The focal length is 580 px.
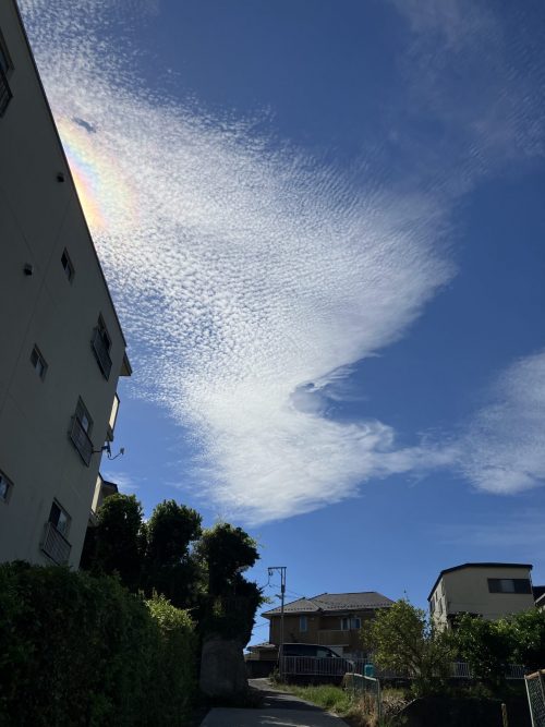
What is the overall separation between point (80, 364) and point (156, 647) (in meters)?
6.81

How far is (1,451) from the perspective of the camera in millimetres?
9969

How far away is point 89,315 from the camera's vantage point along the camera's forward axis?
45.6ft

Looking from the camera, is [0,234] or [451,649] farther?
[451,649]

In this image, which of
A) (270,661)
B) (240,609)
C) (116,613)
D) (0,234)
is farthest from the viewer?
(270,661)

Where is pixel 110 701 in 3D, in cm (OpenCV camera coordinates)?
(-178, 372, 641)

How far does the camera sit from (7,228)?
31.9ft

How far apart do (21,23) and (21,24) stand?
0.02m

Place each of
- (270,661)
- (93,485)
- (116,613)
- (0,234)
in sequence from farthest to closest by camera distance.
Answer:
(270,661) > (93,485) > (0,234) > (116,613)

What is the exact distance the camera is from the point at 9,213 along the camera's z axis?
9766 mm

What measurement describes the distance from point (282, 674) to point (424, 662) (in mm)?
13373

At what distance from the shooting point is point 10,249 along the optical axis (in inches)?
388

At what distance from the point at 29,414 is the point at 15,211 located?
12.1ft

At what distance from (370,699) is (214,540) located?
11353mm

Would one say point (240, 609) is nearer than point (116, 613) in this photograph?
No

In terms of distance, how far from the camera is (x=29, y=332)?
35.0ft

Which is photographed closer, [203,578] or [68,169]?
[68,169]

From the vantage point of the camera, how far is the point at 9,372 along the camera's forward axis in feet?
32.8

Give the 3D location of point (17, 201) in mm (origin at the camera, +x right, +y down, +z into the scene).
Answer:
(-4379, -2794, 10023)

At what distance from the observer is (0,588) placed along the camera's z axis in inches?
174

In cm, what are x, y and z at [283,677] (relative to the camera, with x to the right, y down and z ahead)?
(55, 1497, 2778)

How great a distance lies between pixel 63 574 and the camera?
545 cm

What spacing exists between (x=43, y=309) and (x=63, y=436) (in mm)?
3027
